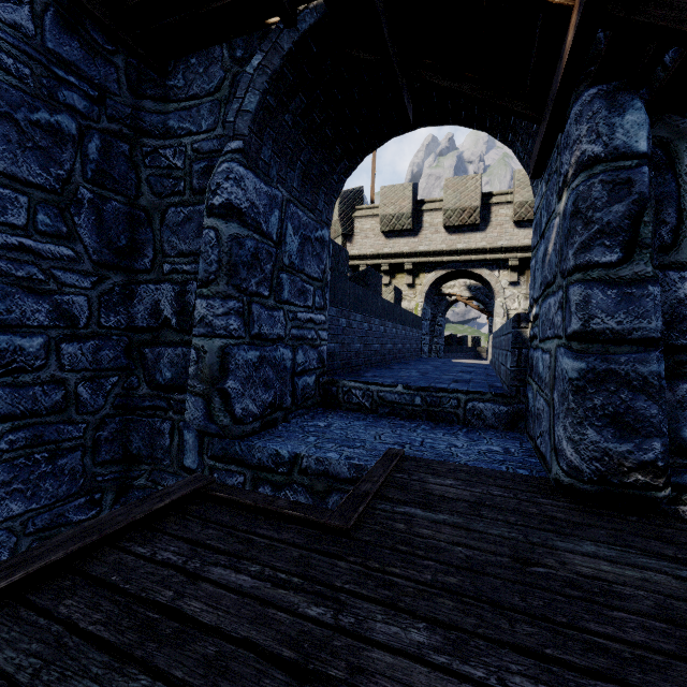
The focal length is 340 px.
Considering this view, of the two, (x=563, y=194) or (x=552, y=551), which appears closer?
(x=552, y=551)

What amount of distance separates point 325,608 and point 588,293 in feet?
7.61

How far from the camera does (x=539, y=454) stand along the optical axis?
10.6 feet

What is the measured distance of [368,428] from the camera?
4172 mm

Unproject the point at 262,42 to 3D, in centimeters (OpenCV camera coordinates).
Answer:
(-81, -300, 343)

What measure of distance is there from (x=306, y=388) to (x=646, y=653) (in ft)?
13.0

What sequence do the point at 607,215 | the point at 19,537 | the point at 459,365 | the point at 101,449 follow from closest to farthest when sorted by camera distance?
1. the point at 607,215
2. the point at 19,537
3. the point at 101,449
4. the point at 459,365

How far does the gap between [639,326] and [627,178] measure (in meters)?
0.93

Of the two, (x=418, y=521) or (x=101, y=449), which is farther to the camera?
(x=101, y=449)

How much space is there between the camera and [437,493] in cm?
244

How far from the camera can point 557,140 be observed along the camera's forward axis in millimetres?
3000

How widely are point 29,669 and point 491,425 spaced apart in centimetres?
438

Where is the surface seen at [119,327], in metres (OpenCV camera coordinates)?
(-2.51, -0.17, 3.86)

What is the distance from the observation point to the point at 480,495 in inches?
95.3

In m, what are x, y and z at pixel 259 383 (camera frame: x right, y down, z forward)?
(-0.92, 0.44, 3.76)

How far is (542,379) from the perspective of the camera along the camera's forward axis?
3.19 metres

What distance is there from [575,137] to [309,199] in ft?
10.1

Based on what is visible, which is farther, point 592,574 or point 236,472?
point 236,472

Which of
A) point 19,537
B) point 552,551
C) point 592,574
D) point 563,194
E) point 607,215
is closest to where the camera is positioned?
point 592,574

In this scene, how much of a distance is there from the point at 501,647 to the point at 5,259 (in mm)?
4291

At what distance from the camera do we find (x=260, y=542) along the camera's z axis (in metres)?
1.76

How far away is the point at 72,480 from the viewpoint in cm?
354

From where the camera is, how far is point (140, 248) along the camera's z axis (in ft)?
12.8
